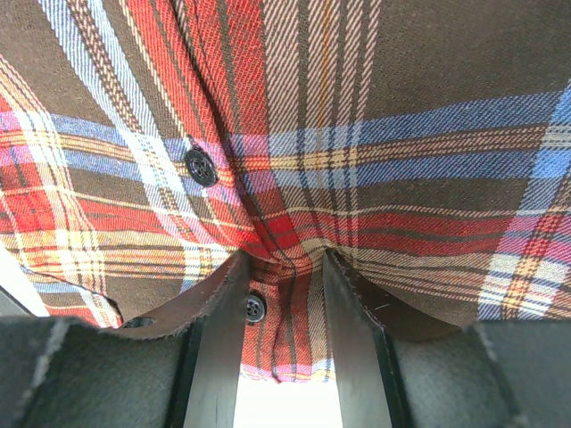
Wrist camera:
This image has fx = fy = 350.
Can you estimate how far the spot at pixel (493, 270) is from the spot at pixel (235, 63)? Answer in centimeters. 11.2 cm
How far away from the viewer does the spot at pixel (288, 319) sit? Answer in centimeters. 16.4 cm
What's the range from the camera to the spot at pixel (343, 144)? Answer in centimeters. 11.3 cm
